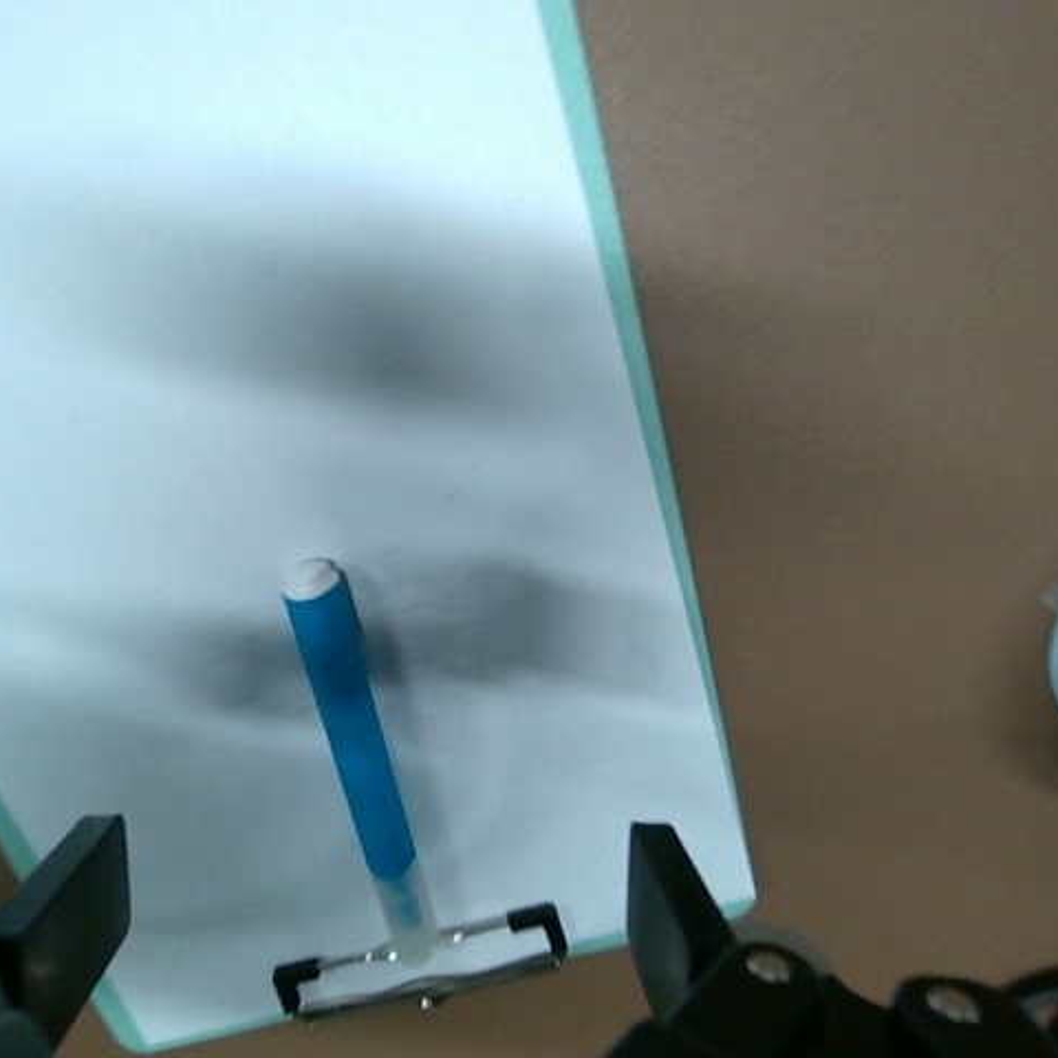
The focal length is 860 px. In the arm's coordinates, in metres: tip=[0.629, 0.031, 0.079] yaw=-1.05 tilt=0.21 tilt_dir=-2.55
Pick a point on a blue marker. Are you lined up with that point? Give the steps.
Blue marker: pixel (355, 750)
Where the gripper would land: (396, 652)
Error right in the image ≈ -0.011 m
Error up in the image ≈ -0.023 m
Image right, in the arm's axes = (cos(yaw), sin(yaw)) = (cos(-1.05), sin(-1.05)) = (0.498, -0.867)
Image up, in the arm's axes = (-sin(yaw), cos(yaw)) = (0.867, 0.498)
Move = error right · image right + error up · image up = -0.011 · (0.498, -0.867) + (-0.023) · (0.867, 0.498) = (-0.025, -0.002) m
Goal = tip + move = (0.629, 0.031) + (-0.025, -0.002) = (0.604, 0.029) m
Distance to move = √((-0.025)² + (-0.002)²) = 0.025 m
Lined up (within 0.02 m)? 0.025 ≥ 0.02, so no
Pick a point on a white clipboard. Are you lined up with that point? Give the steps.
White clipboard: pixel (175, 331)
Where the gripper would land: (396, 652)
Error right in the image ≈ -0.052 m
Error up in the image ≈ 0.089 m
Image right, in the arm's axes = (cos(yaw), sin(yaw)) = (cos(-1.05), sin(-1.05)) = (0.498, -0.867)
Image up, in the arm's axes = (-sin(yaw), cos(yaw)) = (0.867, 0.498)
Move = error right · image right + error up · image up = -0.052 · (0.498, -0.867) + 0.089 · (0.867, 0.498) = (0.051, 0.089) m
Goal = tip + move = (0.629, 0.031) + (0.051, 0.089) = (0.680, 0.120) m
Distance to move = √(0.051² + 0.089²) = 0.103 m
Lined up (within 0.02 m)? 0.103 ≥ 0.02, so no
